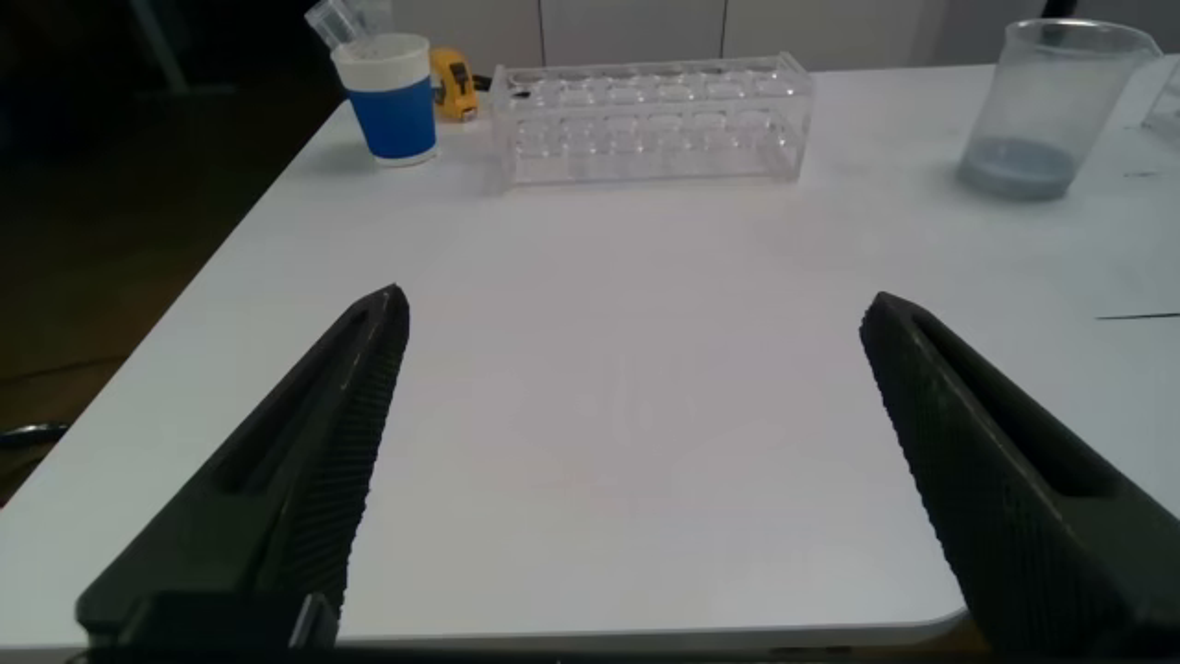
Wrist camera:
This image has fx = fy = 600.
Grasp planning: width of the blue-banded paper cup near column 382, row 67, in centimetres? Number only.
6.3
